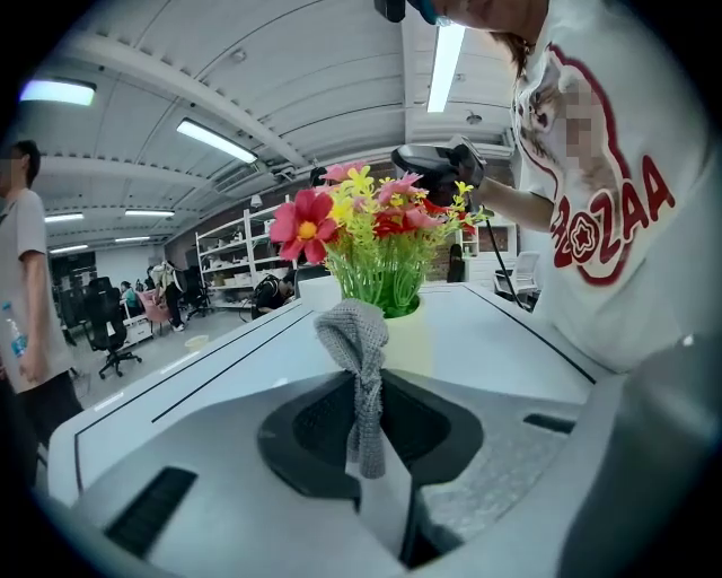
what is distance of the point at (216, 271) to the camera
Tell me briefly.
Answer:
Looks like 3.39 metres.
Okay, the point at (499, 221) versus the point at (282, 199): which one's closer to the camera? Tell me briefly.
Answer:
The point at (499, 221) is nearer the lens.
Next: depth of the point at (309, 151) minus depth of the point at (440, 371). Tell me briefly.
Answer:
2.46 metres.
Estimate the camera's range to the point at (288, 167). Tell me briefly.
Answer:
Somewhere near 2.67 metres.
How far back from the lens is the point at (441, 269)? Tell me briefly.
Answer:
I'd say 2.89 metres.
